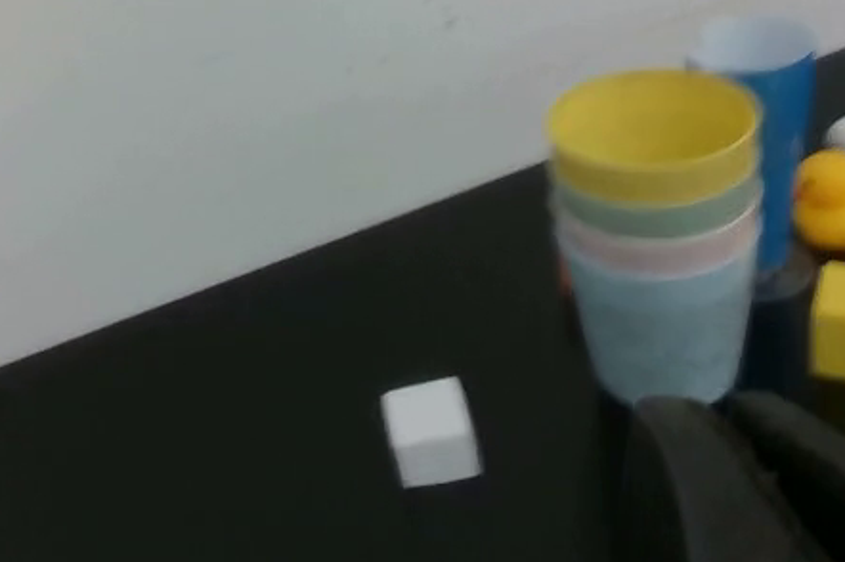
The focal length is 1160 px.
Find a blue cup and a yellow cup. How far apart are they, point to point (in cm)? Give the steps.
Blue cup: pixel (765, 54), depth: about 52.9 cm
Yellow cup: pixel (658, 134), depth: about 48.6 cm
Offset in the image plane: about 7.3 cm
Depth offset = 52.9 - 48.6 = 4.3 cm
Total distance = sqrt(offset in the image plane^2 + depth offset^2) = sqrt(7.3^2 + 4.3^2) = 8.5 cm
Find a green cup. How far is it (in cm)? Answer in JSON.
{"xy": [633, 220], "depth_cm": 45.7}
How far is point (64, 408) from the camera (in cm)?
62.0
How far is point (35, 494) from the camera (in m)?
0.568
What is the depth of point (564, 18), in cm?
67.1
